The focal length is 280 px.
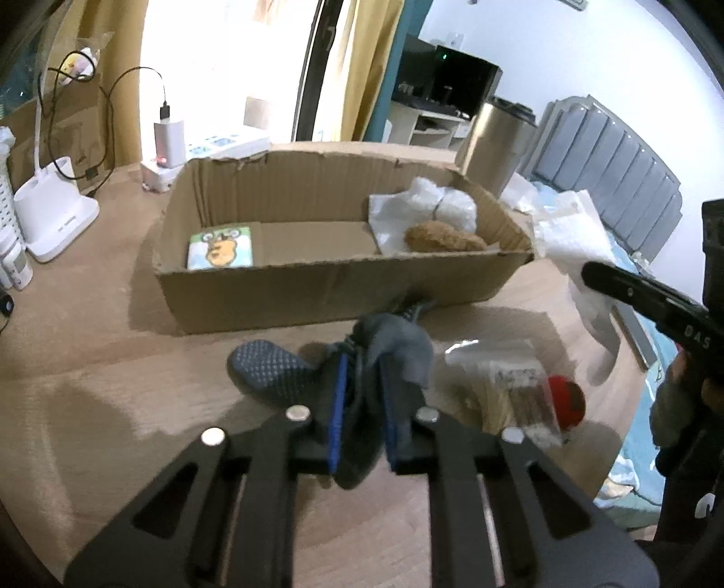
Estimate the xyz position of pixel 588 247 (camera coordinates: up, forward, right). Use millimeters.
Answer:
(27, 122, 135)

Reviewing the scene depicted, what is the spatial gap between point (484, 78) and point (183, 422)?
197.7cm

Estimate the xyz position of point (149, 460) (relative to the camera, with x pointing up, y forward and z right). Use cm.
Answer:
(-9.1, 9.6, -11.4)

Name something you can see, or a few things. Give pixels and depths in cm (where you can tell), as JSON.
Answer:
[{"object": "grey sock", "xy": [394, 348], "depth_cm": 12.0}, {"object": "wooden table", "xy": [113, 407]}, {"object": "open cardboard box", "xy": [272, 290], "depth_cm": 13.6}, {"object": "dotted sole", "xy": [267, 367], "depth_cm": 14.2}, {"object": "small printed tissue pack", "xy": [222, 248], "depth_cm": 16.6}]

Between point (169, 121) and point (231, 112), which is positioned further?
point (231, 112)

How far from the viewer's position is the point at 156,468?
94 millimetres

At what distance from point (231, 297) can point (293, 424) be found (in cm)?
8.5

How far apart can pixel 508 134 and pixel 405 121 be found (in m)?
0.961

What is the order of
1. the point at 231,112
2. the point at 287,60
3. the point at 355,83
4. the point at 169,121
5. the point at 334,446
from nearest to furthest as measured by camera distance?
the point at 334,446, the point at 169,121, the point at 355,83, the point at 287,60, the point at 231,112

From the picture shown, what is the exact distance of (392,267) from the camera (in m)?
0.147

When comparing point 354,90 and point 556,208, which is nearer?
point 556,208

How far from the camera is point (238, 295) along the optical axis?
0.430 feet

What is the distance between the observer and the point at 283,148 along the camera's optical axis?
1.237ft

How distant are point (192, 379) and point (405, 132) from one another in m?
1.276

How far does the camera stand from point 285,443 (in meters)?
0.063

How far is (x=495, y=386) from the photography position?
14.4 centimetres

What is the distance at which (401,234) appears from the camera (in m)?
0.243

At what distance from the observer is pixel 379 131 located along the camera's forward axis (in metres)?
1.014
